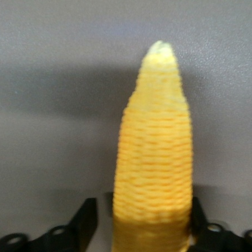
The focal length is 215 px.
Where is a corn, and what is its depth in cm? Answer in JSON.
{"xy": [154, 153], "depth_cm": 11.1}
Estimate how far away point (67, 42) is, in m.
0.130
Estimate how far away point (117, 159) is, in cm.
14.8
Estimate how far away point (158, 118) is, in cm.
11.1
